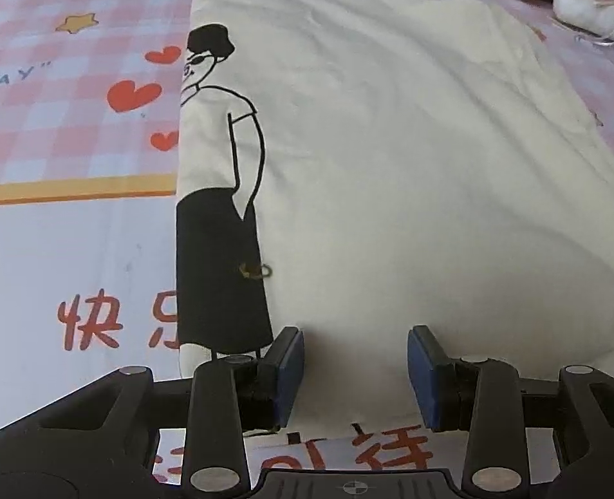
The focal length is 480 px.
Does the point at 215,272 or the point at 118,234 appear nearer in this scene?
the point at 215,272

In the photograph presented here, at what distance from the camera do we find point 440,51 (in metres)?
0.263

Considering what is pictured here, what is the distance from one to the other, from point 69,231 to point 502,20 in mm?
287

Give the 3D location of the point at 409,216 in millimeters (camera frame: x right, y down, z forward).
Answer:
(39, -13, 182)

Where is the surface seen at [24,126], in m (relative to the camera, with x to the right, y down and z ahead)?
(-0.162, -0.066, 0.234)

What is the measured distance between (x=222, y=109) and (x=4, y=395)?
15.2 centimetres

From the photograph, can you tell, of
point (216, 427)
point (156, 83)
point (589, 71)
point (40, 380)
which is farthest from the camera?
point (589, 71)

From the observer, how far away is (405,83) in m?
0.233

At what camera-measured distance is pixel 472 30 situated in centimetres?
27.2

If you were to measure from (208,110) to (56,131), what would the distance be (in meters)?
0.095

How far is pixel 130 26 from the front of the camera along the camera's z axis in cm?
30.9

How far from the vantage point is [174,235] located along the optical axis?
19.8cm

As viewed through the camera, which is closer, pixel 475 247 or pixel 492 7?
pixel 475 247

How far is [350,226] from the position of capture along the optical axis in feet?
0.584

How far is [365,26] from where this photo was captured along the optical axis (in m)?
0.263

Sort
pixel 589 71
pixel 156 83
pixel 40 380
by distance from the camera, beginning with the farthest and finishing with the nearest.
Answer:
pixel 589 71
pixel 156 83
pixel 40 380

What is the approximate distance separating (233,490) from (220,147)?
15.4cm

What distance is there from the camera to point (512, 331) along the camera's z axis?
0.160 meters

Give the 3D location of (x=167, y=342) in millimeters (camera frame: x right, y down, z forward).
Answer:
(-51, 34, 169)

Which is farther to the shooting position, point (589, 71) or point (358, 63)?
point (589, 71)

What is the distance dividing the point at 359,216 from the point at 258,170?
0.043m

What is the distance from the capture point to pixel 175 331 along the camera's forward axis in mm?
172

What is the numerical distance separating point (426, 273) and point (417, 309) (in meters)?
0.015
